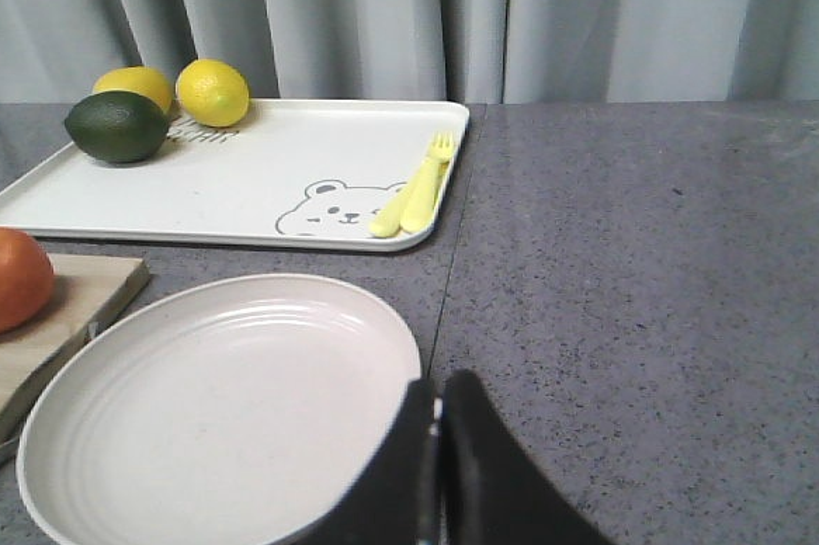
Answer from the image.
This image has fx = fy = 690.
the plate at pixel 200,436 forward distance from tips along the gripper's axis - 207 mm
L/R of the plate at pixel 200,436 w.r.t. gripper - left
